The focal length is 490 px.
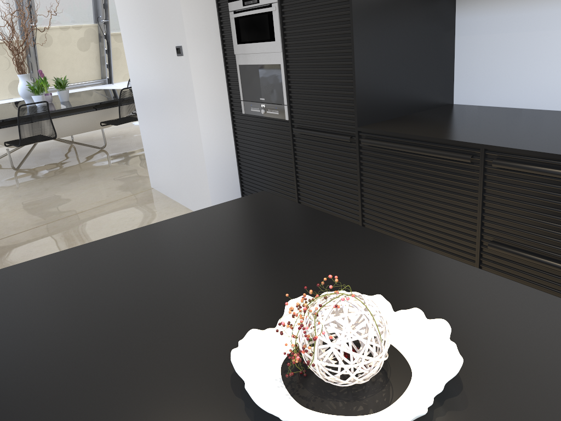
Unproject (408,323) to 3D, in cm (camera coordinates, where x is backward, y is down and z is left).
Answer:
(-84, 19, -22)

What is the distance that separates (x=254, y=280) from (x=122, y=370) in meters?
0.35

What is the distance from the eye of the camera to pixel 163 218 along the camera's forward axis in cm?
411

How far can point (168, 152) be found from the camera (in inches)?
172

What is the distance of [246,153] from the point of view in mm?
3746

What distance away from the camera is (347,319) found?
70 cm

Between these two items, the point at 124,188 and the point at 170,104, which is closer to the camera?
the point at 170,104

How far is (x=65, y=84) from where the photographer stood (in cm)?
704

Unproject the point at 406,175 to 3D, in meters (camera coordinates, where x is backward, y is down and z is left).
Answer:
(-2.44, -0.17, -0.63)

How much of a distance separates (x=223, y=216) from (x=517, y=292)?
2.83ft

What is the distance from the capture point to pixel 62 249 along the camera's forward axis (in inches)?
145

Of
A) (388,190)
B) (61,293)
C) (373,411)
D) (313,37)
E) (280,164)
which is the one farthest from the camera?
(280,164)

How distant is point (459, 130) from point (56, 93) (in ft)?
29.7

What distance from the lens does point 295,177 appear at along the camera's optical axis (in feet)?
10.7

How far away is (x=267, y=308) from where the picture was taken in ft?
3.19

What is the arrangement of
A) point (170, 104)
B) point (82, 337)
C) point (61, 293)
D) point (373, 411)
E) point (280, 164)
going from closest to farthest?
1. point (373, 411)
2. point (82, 337)
3. point (61, 293)
4. point (280, 164)
5. point (170, 104)

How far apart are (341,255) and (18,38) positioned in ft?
23.1

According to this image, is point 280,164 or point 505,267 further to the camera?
point 280,164

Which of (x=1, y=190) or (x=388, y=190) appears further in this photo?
(x=1, y=190)

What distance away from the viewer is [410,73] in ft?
9.06

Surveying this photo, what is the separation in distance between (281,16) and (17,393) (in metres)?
2.61

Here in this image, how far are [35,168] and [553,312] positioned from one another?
6.88 m

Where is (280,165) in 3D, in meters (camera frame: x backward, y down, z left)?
(-3.37, -0.31, 0.00)
